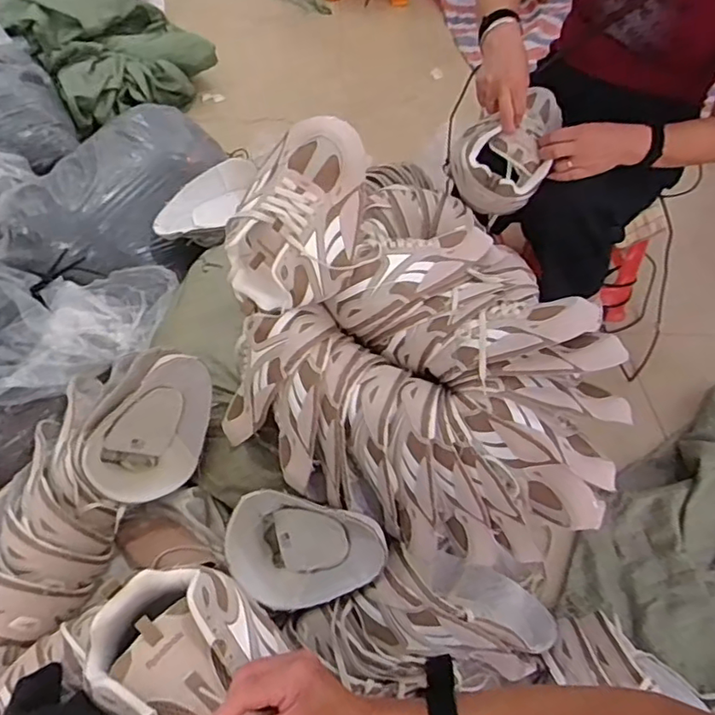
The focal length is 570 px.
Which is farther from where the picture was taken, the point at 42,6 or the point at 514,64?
the point at 42,6

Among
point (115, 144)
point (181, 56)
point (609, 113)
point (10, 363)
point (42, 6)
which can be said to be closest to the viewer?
point (10, 363)

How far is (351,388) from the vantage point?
2.359 feet

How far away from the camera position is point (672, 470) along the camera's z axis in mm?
1033

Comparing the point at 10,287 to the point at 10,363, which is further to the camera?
the point at 10,287

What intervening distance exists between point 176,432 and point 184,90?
129.3cm

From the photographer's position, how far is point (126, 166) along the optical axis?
125.9cm

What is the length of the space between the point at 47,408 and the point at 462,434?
2.279 ft

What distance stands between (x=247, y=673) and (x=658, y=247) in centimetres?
113.3

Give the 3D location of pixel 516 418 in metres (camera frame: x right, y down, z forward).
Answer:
(0.196, 0.075, 0.707)

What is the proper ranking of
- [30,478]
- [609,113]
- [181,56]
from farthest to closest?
1. [181,56]
2. [609,113]
3. [30,478]

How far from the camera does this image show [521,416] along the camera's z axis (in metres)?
0.705

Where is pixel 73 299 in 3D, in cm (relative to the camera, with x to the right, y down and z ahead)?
(-51.4, -10.4, 103.7)

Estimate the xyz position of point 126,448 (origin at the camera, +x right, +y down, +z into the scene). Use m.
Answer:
(-0.350, 0.138, 0.869)

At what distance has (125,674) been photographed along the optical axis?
1.476 feet

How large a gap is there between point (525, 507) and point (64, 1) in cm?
180.6

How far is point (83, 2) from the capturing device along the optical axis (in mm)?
1633

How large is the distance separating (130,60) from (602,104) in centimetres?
129.2

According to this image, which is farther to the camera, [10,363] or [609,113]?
[609,113]

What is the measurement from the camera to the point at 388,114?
78.39 inches

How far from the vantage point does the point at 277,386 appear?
744mm

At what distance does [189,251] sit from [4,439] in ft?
1.590

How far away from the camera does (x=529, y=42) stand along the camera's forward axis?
7.766 feet
